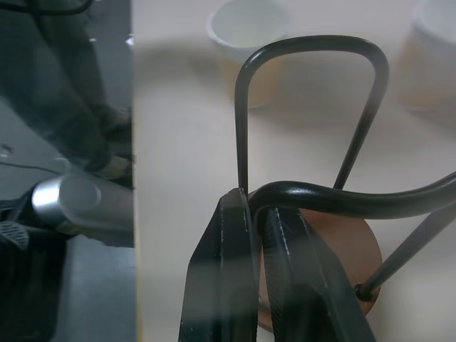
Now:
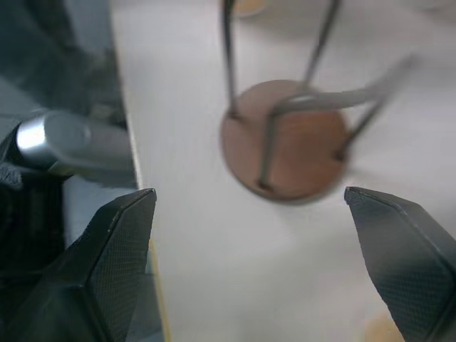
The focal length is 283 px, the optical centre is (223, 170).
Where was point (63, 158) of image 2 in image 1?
[72, 218]
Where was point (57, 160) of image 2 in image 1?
[66, 220]
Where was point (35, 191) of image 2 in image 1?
[40, 251]
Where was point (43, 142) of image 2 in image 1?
[56, 202]
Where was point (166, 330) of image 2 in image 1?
out of view
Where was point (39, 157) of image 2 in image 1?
[50, 216]
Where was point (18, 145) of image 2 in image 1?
[33, 204]
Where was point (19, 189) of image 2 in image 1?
[24, 250]
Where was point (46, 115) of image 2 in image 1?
[63, 176]
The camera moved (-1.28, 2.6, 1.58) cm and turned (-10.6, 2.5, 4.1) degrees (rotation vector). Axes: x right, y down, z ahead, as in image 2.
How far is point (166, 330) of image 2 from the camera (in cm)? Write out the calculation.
In image 1: out of view, so can't triangulate
Depth ≈ 20.7 cm
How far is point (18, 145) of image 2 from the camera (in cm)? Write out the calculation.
In image 1: (33, 204)
Lens distortion: small
Corrected for the turn = (33, 204) rotated by (10.6, -2.5, -4.1) degrees = (18, 166)
Shift in y = 166 − 145 = 21 px
Pixels from centre = 166 − 170 = -4 px
Depth = (focal length × move down − pixels from centre × move ahead) / shift = (283 × 2.6 − (-4) × 1.58) / 21 = (735.8 − (-6.32)) / 21 = 742.12 / 21 = 35.3 cm
